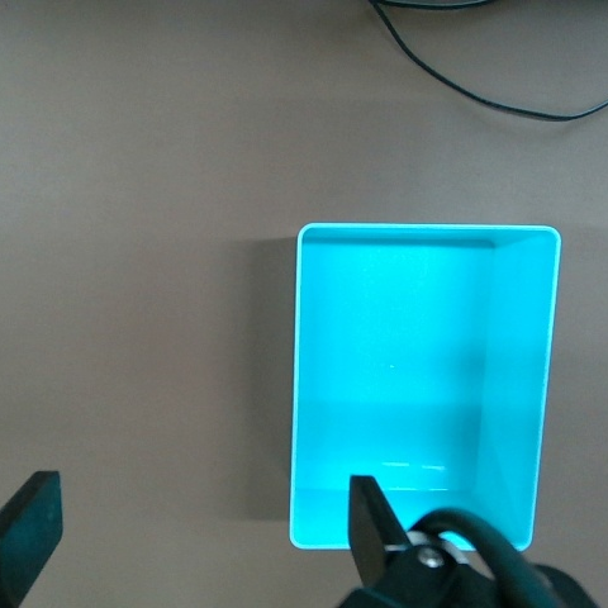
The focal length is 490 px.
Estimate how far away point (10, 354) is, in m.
0.566
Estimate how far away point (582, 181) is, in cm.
53.5
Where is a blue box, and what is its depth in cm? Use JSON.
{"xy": [424, 322], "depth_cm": 55.5}
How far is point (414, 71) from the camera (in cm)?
52.3
